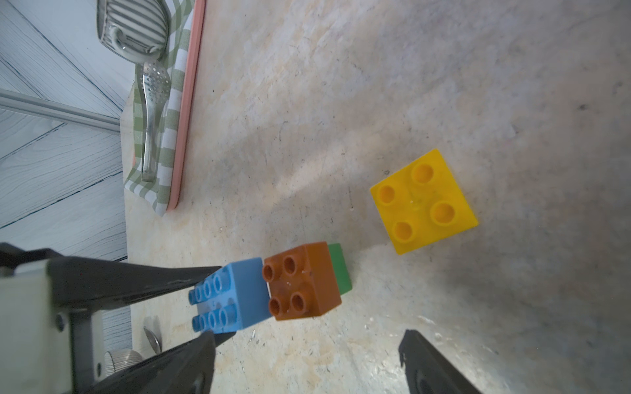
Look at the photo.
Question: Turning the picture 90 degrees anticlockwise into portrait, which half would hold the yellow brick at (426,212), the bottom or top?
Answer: top

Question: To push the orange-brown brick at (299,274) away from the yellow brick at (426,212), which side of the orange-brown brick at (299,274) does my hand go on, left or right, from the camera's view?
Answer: right

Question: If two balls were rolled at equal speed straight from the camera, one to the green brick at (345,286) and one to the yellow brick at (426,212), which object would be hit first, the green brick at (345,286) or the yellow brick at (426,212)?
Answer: the yellow brick

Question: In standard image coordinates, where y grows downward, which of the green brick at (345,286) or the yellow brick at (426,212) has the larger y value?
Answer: the green brick

